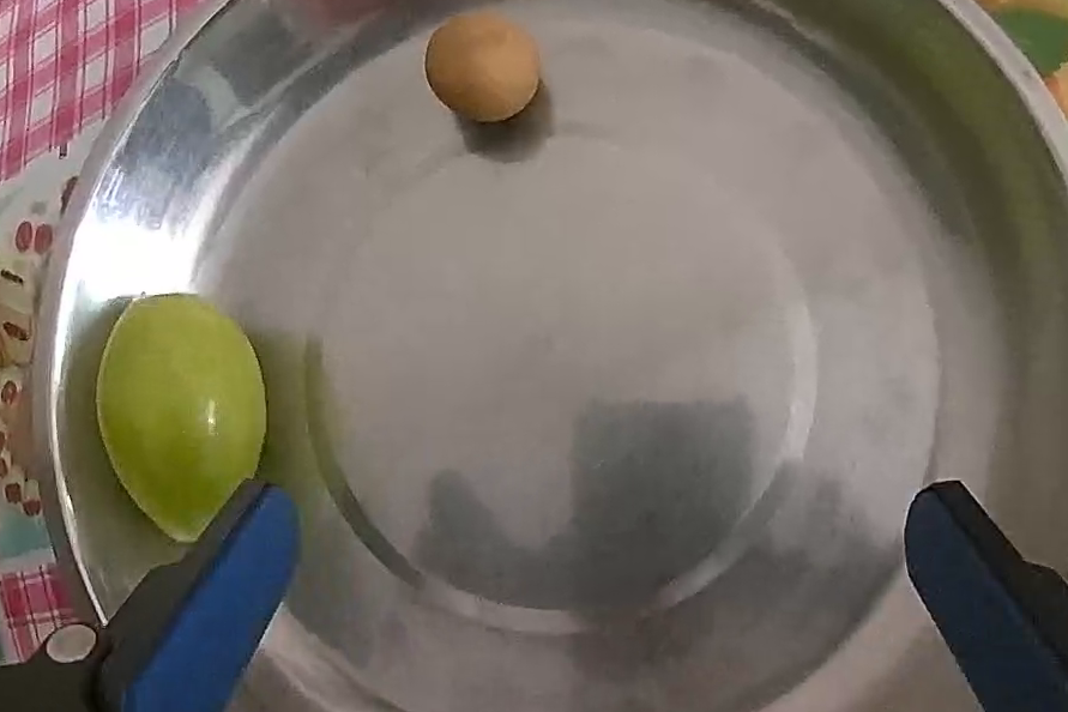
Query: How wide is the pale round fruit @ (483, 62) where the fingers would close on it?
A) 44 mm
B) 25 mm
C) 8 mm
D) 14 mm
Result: B)
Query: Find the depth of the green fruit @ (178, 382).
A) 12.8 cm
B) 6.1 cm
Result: A)
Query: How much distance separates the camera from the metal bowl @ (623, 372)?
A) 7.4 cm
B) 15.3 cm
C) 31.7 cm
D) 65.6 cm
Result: B)
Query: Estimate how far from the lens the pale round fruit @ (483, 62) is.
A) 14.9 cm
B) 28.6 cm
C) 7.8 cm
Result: A)
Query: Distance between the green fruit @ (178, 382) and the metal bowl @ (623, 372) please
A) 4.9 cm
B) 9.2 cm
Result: B)
